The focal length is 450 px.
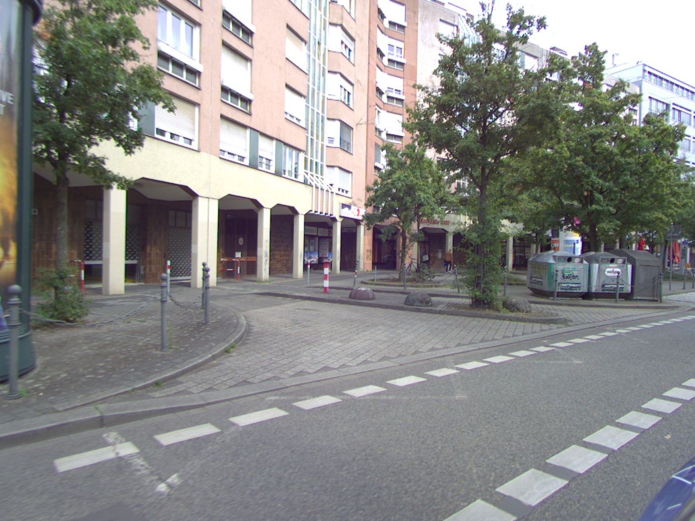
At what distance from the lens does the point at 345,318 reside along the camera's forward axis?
33.6ft

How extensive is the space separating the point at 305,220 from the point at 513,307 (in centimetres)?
1723

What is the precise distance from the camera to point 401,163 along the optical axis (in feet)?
68.7

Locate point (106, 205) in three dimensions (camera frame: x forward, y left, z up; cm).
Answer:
(1235, 683, 150)

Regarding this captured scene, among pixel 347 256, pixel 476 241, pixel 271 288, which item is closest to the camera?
pixel 476 241

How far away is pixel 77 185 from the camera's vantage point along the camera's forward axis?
1344 centimetres

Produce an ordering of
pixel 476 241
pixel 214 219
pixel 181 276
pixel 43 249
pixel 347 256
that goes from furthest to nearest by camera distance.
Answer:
pixel 347 256 > pixel 181 276 > pixel 214 219 > pixel 43 249 > pixel 476 241

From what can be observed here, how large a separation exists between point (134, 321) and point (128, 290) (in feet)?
19.9

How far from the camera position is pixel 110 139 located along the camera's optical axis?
732cm

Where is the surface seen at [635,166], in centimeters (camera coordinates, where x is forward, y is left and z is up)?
(1692, -1054, 334)

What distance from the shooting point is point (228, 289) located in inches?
607

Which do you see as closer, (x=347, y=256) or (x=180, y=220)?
(x=180, y=220)

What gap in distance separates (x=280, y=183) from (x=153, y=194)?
6.00m

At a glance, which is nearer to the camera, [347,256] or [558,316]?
[558,316]

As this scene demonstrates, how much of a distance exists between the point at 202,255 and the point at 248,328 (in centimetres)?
808

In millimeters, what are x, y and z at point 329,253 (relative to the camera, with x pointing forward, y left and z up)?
(31005, 1267, 486)

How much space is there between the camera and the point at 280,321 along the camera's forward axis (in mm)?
9512

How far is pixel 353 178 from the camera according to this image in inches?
1114

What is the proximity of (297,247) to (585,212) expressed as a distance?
1263 cm

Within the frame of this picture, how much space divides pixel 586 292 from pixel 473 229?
6.73 m

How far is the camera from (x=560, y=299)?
15.3 m

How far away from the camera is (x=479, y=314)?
37.5 feet

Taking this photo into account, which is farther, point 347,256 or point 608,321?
point 347,256
